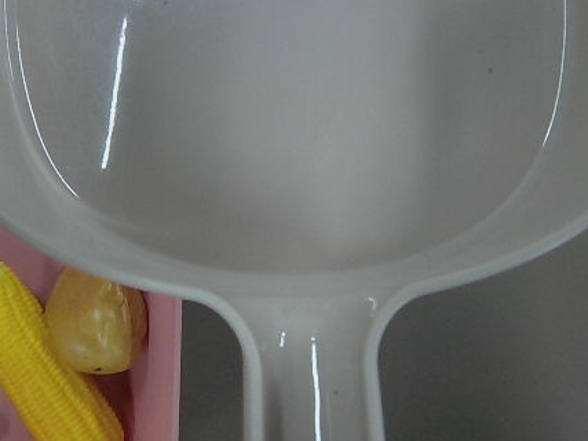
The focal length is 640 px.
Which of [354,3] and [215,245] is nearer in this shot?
[215,245]

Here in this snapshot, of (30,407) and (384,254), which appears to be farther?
(30,407)

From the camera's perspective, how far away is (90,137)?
0.21 m

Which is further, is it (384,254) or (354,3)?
(354,3)

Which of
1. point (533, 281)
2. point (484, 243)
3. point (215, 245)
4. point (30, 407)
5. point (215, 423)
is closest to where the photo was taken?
point (484, 243)

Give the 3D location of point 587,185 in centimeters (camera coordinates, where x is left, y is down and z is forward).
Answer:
(-8.5, -1.0, 18.9)

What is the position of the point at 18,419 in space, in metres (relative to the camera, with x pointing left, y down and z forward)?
(0.189, 0.137, 0.436)

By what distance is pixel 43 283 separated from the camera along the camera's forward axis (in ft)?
1.47

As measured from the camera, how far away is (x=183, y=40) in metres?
0.22

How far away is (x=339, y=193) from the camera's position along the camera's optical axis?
214 mm

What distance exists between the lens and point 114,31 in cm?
21.8

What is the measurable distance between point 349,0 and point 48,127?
0.11 metres

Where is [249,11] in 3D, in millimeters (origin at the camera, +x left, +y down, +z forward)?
(15, -73, 223)

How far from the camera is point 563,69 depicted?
0.23 metres

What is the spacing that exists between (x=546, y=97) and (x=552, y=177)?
0.113 feet

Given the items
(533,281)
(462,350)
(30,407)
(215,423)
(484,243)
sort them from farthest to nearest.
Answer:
(533,281), (462,350), (215,423), (30,407), (484,243)

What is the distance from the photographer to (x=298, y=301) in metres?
0.16

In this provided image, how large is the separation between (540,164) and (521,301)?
488mm

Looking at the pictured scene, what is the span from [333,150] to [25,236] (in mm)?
102

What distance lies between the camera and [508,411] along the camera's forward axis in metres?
0.65

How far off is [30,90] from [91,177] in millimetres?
36

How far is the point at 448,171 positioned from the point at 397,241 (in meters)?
0.03

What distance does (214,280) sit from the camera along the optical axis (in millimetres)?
179
